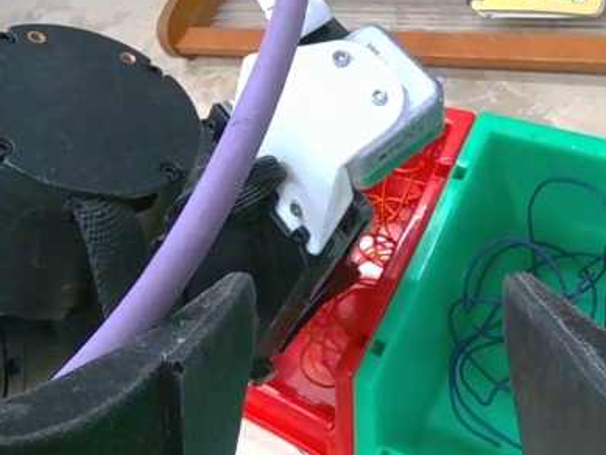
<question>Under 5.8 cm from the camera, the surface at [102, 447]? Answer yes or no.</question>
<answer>no</answer>
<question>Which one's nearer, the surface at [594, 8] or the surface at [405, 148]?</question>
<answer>surface at [405, 148]</answer>
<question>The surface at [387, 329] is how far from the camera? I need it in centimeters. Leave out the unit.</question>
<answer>29.3</answer>
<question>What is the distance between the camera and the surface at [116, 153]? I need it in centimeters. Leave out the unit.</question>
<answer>16.3</answer>
